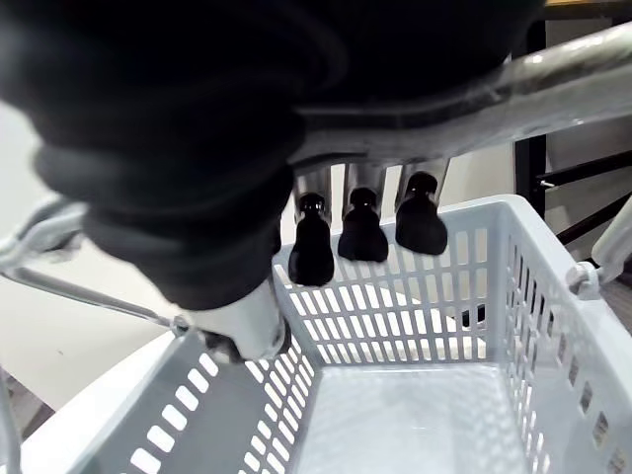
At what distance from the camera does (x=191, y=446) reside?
209 mm

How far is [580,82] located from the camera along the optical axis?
0.062 meters

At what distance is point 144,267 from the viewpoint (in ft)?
0.258

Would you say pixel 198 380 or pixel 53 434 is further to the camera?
pixel 53 434

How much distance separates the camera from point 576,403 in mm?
134

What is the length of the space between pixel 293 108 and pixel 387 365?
0.357 m

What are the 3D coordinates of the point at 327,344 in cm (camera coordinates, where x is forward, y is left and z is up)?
(34.6, -2.2, -11.2)

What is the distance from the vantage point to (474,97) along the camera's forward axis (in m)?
0.069

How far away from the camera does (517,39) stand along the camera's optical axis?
0.068m

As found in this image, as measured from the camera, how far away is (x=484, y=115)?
0.071 meters

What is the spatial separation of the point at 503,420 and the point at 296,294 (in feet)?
0.747

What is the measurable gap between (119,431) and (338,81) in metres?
0.210

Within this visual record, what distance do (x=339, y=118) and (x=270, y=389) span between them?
0.296 m

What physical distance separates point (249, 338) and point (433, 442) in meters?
0.262

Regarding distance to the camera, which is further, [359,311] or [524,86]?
[359,311]

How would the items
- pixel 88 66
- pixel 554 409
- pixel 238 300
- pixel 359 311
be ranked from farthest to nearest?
pixel 359 311, pixel 554 409, pixel 238 300, pixel 88 66

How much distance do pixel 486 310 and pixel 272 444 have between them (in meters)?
0.246

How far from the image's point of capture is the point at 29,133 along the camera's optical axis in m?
0.420

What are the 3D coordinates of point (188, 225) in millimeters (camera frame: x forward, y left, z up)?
(71, 29, 5)

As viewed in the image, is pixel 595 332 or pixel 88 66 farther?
pixel 595 332

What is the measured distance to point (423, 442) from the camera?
0.285m

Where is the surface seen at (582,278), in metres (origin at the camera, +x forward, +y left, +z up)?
(0.131, -0.122, -0.014)

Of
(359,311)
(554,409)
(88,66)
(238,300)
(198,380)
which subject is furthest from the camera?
(359,311)
